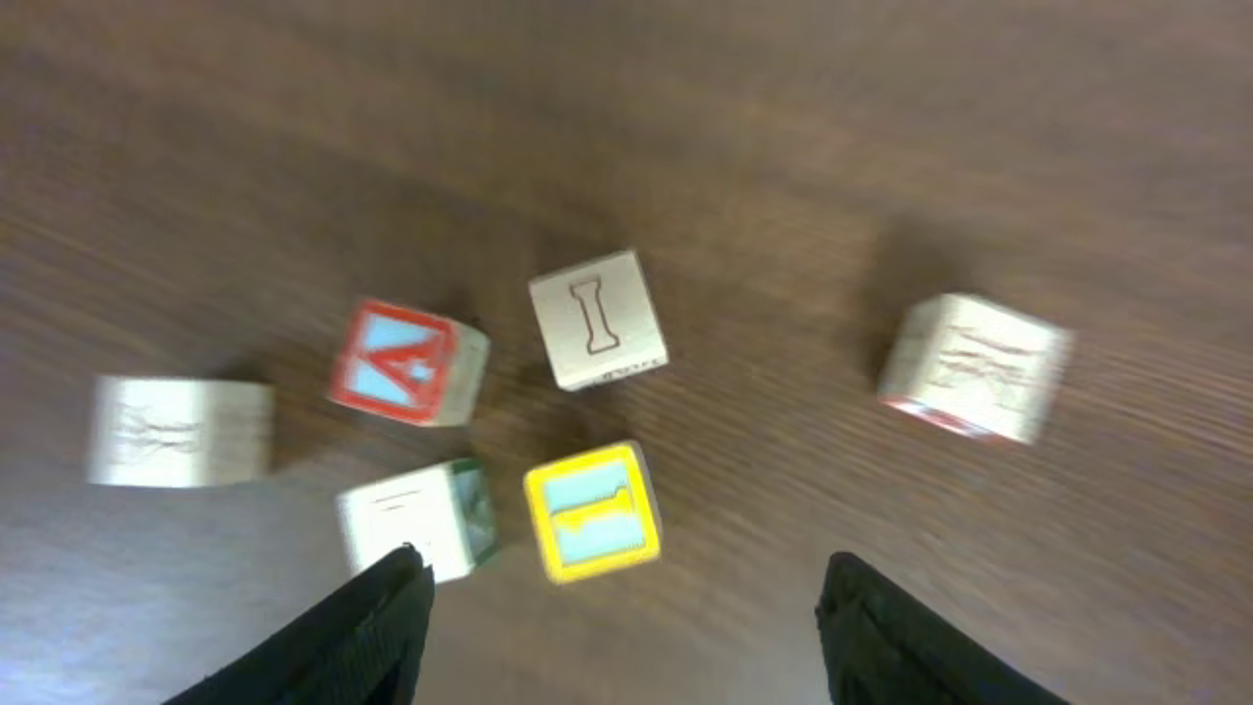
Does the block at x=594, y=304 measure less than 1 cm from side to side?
no
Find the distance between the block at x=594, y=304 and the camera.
I'd say 171 mm.
